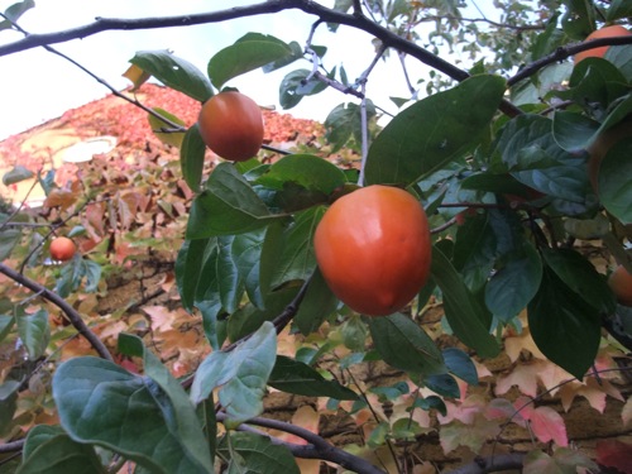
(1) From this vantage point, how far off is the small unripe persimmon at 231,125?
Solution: 671 mm
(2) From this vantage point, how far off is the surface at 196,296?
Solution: 649 mm
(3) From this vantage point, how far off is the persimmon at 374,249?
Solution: 438 mm
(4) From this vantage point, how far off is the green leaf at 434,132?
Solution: 454 mm
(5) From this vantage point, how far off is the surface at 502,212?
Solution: 589 mm
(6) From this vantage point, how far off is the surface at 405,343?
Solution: 597 mm
